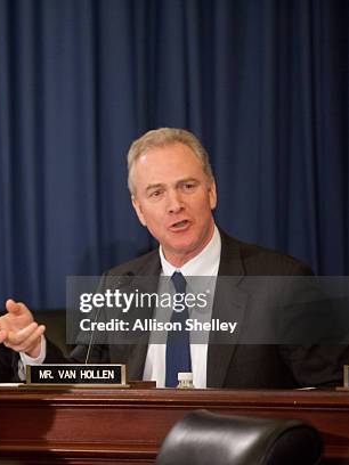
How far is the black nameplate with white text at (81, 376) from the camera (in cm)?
513.8
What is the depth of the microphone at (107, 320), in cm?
668.5
